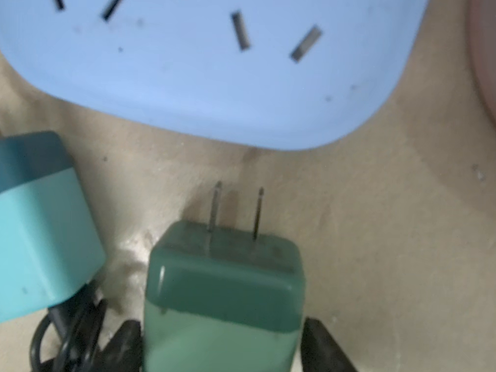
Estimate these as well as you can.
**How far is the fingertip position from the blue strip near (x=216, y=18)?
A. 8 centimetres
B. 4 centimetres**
A. 8 centimetres

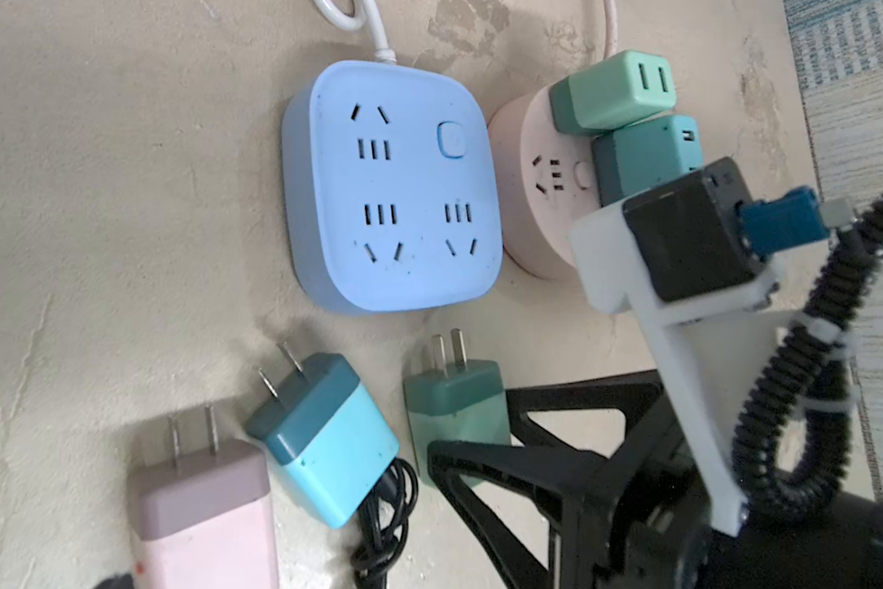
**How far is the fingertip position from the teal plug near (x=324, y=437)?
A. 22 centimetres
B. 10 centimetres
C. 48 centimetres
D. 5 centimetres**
B. 10 centimetres

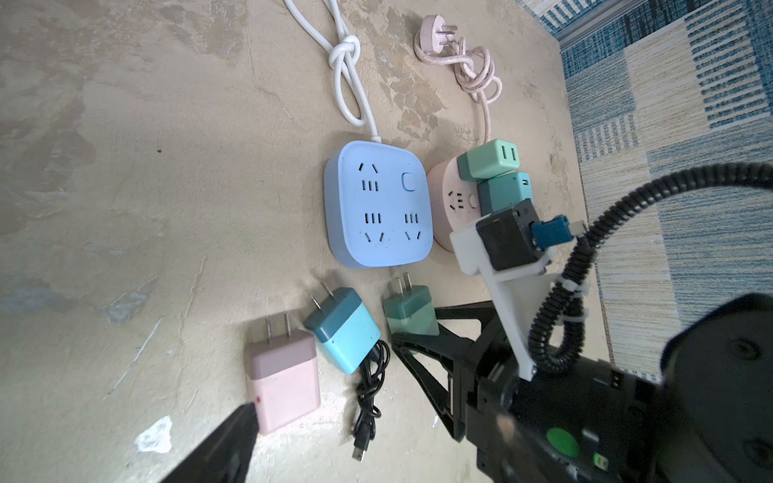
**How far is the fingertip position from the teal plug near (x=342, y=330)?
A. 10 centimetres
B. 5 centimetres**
A. 10 centimetres

